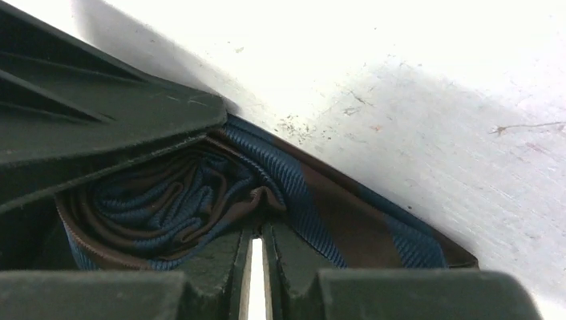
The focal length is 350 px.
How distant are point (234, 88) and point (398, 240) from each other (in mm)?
72

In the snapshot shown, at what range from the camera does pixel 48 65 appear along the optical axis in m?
0.11

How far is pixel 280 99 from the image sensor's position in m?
0.11

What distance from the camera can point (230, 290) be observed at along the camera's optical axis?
7.0 centimetres

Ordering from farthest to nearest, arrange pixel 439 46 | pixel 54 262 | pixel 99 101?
pixel 54 262, pixel 99 101, pixel 439 46

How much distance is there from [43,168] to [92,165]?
12mm

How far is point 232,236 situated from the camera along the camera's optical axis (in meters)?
0.10

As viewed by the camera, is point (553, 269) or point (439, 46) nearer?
point (439, 46)

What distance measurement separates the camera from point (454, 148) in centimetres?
9.2

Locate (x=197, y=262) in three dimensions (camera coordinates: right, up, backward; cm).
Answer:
(-2.0, -2.5, -8.2)

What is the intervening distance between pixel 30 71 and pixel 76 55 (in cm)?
1.5

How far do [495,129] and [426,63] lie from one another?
23mm

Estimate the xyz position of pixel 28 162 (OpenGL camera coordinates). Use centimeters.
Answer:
(-6.1, -0.1, -8.0)

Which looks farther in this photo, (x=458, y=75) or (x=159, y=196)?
(x=159, y=196)

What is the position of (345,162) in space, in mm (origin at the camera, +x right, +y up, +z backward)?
(20, -1, -113)

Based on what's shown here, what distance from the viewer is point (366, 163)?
0.11 m

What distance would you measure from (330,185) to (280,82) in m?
0.04

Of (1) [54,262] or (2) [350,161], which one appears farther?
(1) [54,262]

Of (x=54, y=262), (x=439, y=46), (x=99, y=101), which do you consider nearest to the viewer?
(x=439, y=46)

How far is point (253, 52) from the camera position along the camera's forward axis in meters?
0.10

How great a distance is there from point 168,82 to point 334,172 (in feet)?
0.21

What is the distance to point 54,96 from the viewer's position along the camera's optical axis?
0.307 ft

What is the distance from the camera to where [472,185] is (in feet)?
0.32
